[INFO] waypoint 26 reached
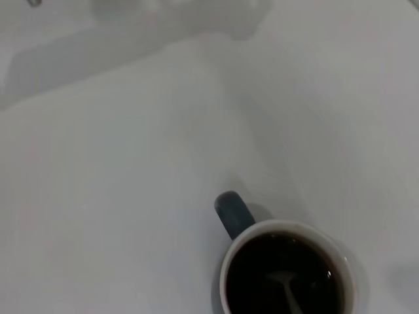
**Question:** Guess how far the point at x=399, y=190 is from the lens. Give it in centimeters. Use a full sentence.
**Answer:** The distance between the lens and the point at x=399, y=190 is 33.9 cm.

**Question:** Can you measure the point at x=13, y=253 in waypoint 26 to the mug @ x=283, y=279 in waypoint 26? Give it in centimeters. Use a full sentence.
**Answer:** The actual distance between the point at x=13, y=253 in waypoint 26 and the mug @ x=283, y=279 in waypoint 26 is close to 21.7 cm.

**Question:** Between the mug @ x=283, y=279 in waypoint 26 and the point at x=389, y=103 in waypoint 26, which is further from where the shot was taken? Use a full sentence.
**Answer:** Checking the point at x=389, y=103 in waypoint 26 against the mug @ x=283, y=279 in waypoint 26, the farther from the camera turns out to be the point at x=389, y=103 in waypoint 26.

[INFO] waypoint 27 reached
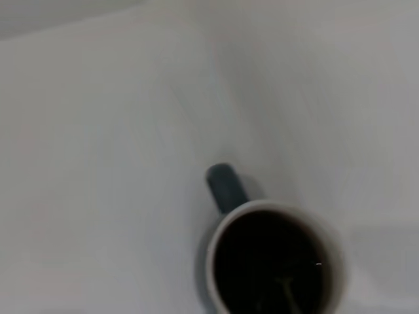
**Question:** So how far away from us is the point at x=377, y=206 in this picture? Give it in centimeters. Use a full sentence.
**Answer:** The image puts the point at x=377, y=206 at a depth of 32.3 cm.

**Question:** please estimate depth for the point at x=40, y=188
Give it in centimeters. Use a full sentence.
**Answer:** In this image, the depth of the point at x=40, y=188 is roughly 31.2 cm.

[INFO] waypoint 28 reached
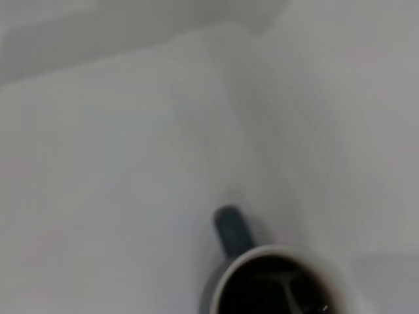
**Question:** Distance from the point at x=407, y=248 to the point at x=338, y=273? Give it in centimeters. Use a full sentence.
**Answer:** Measured point to point, the point at x=338, y=273 and the point at x=407, y=248 are 6.1 cm apart.

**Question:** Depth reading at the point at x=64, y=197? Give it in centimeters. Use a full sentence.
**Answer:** From the lens, the point at x=64, y=197 is about 32.2 cm away.

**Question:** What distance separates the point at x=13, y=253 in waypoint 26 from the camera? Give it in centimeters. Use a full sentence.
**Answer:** The camera is separated from the point at x=13, y=253 in waypoint 26 by 32.6 cm.

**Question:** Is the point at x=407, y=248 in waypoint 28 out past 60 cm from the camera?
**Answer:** No

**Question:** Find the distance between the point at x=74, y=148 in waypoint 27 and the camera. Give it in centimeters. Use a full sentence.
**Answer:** The point at x=74, y=148 in waypoint 27 lies at roughly 32.2 cm from the camera.

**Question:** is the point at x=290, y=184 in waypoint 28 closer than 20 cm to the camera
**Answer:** No

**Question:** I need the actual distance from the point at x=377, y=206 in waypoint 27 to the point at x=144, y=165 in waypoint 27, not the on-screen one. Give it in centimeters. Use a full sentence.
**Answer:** The Euclidean distance from the point at x=377, y=206 in waypoint 27 to the point at x=144, y=165 in waypoint 27 measures 19.1 cm.

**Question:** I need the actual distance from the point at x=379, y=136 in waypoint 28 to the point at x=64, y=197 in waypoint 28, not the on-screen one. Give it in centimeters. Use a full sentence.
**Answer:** The point at x=379, y=136 in waypoint 28 and the point at x=64, y=197 in waypoint 28 sit about 27.3 cm from each other.

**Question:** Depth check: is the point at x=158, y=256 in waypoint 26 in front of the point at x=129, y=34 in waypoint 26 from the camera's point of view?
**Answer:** Yes

